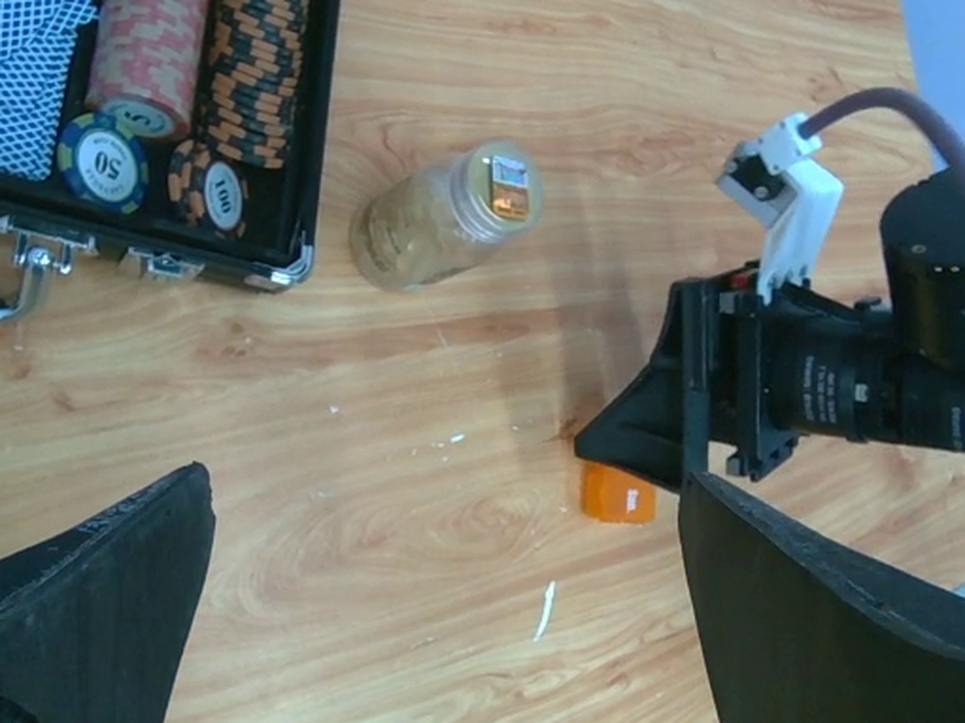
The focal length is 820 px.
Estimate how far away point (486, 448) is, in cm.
43.1
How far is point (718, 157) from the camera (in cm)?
57.2
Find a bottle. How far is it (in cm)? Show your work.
Position in the image: (463, 206)
Endpoints: (423, 170), (471, 266)
Size in pixels = √((471 − 423)² + (266 − 170)²) = 107 px
Physical size ≈ 4.5 cm
Depth = focal length × physical size ÷ size in pixels = 820 × 4.5 ÷ 107 = 34.5 cm
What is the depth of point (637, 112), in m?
0.530
